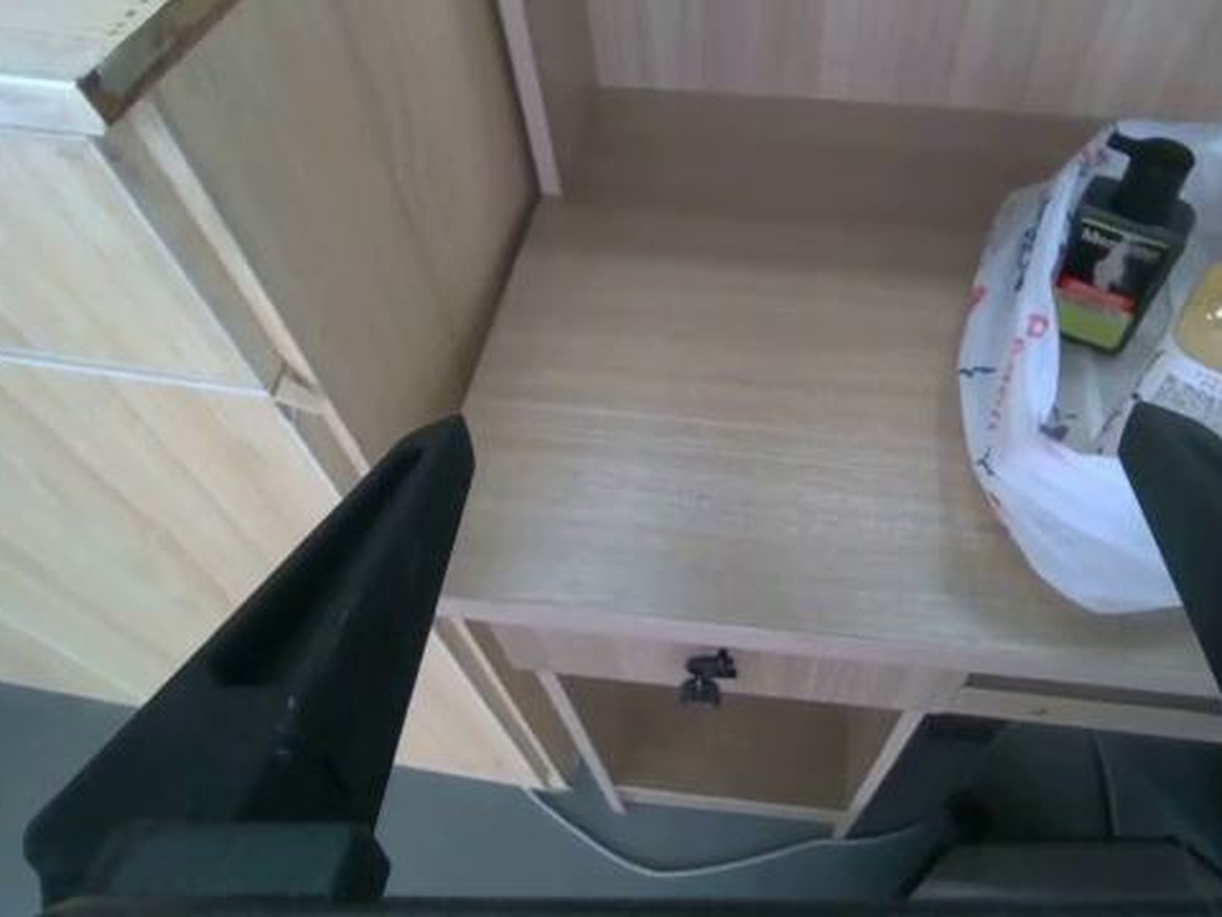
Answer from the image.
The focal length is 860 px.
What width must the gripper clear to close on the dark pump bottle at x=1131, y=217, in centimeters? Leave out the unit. 6
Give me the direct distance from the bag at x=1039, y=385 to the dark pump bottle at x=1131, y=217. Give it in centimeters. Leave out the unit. 14
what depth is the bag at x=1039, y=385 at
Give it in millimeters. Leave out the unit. 410
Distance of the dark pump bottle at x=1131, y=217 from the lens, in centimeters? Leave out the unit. 48
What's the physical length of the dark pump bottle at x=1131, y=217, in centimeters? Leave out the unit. 13
